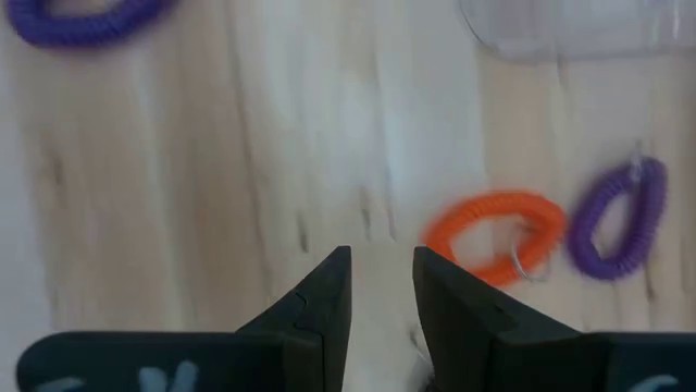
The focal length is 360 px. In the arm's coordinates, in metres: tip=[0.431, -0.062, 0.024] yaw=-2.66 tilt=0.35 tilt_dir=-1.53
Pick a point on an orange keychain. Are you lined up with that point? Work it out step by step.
Orange keychain: pixel (495, 234)
Where the gripper would land: (362, 240)
Gap right in the image: about 0.058 m
Gap up in the image: about 0.001 m
Image right, in the arm's axes = (cos(yaw), sin(yaw)) = (cos(-2.66), sin(-2.66)) = (-0.886, -0.463)
Image up, in the arm's axes = (-sin(yaw), cos(yaw)) = (0.463, -0.886)
Move = gap right * image right + gap up * image up = 0.058 * (-0.886, -0.463) + 0.001 * (0.463, -0.886) = (-0.051, -0.028) m
Goal = tip + move = (0.431, -0.062) + (-0.051, -0.028) = (0.380, -0.090) m
Distance to move = sqrt((-0.051)^2 + (-0.028)^2) = 0.058 m
Lined up (within 0.02 m)? 0.058 >= 0.02, so no
